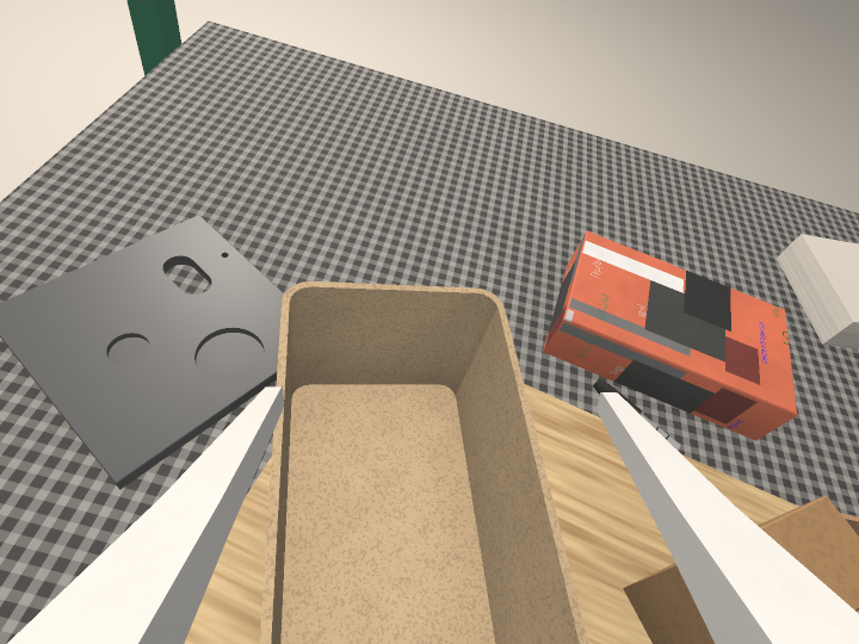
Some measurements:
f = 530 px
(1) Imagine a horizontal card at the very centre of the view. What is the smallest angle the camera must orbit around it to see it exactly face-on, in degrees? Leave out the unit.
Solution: 39
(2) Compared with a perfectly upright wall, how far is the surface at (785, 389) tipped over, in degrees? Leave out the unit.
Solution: 90
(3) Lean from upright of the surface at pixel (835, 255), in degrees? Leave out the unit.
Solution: 90
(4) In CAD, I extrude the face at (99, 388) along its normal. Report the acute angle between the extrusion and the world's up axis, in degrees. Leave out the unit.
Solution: 0
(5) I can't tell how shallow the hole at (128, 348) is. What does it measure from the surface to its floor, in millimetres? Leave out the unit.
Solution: 4
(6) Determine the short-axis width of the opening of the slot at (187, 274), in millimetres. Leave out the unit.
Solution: 19
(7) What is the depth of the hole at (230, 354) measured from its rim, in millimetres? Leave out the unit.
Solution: 5
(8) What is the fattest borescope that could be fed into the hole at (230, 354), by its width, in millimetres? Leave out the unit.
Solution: 37
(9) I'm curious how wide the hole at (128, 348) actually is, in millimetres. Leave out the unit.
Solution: 21
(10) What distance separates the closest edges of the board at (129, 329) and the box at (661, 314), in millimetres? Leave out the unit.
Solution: 141
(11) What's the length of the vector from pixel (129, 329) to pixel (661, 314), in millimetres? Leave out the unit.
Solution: 323
